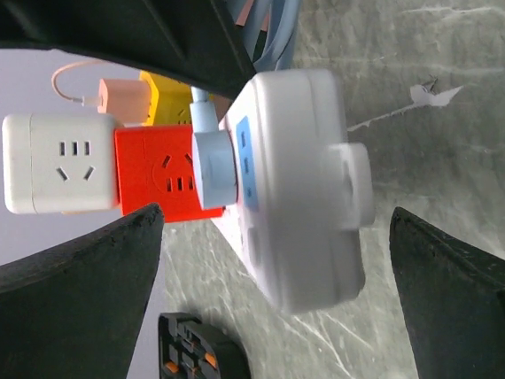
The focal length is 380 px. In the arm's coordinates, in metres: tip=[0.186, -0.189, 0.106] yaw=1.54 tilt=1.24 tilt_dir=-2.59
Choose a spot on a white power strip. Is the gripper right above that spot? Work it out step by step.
White power strip: at (301, 211)
Going straight down, the gripper lands at: (437, 206)
Offset right in the picture ≈ 0.036 m, after correcting for the viewing angle (in raw pixels, the point is left of the landing spot)
Offset up in the picture ≈ 0.004 m
Picture right, in the arm's axes = (cos(yaw), sin(yaw)) = (cos(1.54), sin(1.54)) = (0.031, 1.000)
Picture up, in the arm's axes = (-sin(yaw), cos(yaw)) = (-1.000, 0.031)
Move = offset right × picture right + offset up × picture up = 0.036 × (0.031, 1.000) + 0.004 × (-1.000, 0.031) = (-0.003, 0.036) m
New position = tip + move = (0.186, -0.189) + (-0.003, 0.036) = (0.183, -0.153) m
Length of the move = √((-0.003)² + 0.036²) = 0.036 m
Lined up (within 0.02 m)? 0.036 ≥ 0.02, so no
